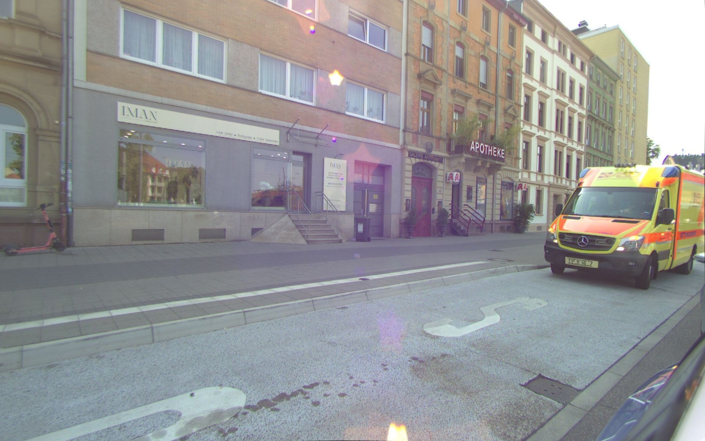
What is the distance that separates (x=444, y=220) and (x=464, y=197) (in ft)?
10.1

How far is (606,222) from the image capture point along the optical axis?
7.77 meters

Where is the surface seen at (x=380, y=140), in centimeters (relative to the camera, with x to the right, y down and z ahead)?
(157, -353, 1773)

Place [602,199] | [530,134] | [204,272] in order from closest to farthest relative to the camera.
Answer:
[204,272] → [602,199] → [530,134]

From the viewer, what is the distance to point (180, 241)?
39.3 ft

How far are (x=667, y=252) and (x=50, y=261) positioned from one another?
13.7 m

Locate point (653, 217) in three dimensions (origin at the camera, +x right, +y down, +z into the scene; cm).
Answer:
(636, 3, 758)

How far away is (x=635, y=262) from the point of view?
23.8 ft

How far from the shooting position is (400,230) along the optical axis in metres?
18.8

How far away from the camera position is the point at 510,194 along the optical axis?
26612mm

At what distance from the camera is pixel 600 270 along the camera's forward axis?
25.1ft

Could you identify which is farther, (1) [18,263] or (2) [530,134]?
(2) [530,134]

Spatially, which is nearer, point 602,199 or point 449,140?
point 602,199

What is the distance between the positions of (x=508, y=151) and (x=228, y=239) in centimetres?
2052

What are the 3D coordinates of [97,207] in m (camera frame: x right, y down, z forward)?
(-7.22, -0.25, 10.53)

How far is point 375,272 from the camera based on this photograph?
7.18 m

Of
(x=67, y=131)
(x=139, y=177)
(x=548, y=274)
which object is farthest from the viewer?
(x=139, y=177)

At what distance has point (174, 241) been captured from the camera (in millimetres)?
11844

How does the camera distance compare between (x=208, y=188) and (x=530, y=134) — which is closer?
(x=208, y=188)

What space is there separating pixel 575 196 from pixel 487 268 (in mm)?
3246

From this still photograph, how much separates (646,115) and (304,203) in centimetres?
5625

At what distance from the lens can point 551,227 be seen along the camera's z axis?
910 cm

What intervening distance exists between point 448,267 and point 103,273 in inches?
270
